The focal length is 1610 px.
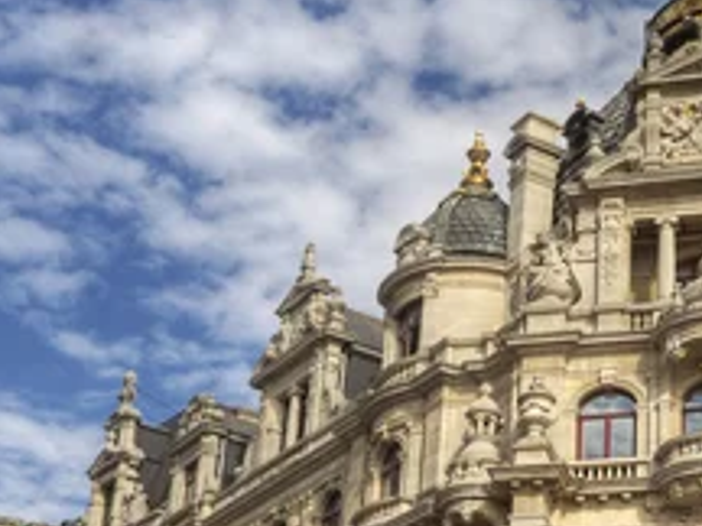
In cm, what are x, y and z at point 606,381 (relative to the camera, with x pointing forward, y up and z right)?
(3939, -292, 629)

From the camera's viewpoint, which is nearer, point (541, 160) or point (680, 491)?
point (680, 491)

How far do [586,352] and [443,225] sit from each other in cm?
747

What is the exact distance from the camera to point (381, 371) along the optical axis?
4454 cm

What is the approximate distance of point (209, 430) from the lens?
5439 centimetres

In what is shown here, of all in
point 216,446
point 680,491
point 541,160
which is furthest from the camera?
point 216,446

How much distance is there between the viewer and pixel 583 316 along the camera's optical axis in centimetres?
4049

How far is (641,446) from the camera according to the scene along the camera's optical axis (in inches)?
1507

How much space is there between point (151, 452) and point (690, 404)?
1113 inches

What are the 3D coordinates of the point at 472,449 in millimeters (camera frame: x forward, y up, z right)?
(39040, -4550, 2965)

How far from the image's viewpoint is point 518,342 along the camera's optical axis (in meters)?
40.1

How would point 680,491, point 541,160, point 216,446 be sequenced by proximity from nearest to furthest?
point 680,491 → point 541,160 → point 216,446

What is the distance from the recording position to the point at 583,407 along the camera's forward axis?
39.6m

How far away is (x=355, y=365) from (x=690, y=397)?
13.9 meters

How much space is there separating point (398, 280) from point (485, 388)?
5.16 m

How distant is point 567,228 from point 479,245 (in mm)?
3202

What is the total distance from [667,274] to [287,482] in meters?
14.4

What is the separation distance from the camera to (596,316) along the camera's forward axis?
40.2m

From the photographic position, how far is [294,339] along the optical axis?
50.5m

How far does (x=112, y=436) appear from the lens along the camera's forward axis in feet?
202

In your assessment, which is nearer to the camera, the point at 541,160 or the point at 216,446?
the point at 541,160

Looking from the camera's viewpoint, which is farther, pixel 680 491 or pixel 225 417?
pixel 225 417

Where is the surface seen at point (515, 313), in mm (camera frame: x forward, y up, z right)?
(42182, -1323, 4311)
